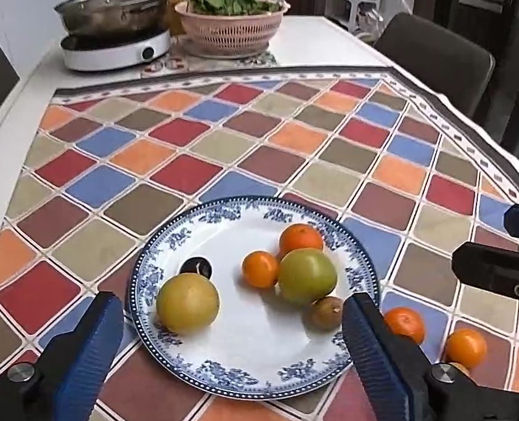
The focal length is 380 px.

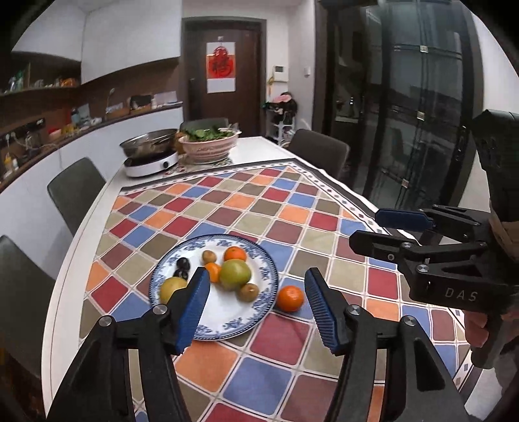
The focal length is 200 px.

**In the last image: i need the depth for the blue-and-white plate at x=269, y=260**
0.341 m

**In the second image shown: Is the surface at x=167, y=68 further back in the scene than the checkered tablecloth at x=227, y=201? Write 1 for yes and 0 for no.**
1

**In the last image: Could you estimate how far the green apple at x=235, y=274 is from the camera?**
0.282 m

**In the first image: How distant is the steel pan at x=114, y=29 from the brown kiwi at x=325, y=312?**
0.662 m

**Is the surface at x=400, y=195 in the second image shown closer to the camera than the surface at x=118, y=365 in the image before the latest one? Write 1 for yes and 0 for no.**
0

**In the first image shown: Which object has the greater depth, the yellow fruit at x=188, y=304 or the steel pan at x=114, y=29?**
the steel pan

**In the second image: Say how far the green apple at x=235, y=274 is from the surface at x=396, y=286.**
0.295 m

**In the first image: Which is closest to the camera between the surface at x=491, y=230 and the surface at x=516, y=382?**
the surface at x=516, y=382

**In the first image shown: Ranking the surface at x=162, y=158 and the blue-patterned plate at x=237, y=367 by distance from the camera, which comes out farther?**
the surface at x=162, y=158

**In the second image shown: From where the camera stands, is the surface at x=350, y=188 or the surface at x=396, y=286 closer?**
the surface at x=396, y=286

